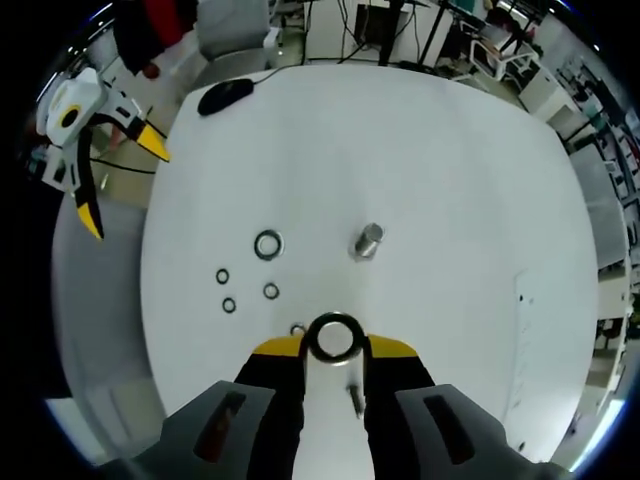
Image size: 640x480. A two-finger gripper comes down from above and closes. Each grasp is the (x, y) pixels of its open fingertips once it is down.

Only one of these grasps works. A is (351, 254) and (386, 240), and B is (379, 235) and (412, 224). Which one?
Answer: A

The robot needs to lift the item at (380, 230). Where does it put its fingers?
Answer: [[348, 248], [385, 238]]

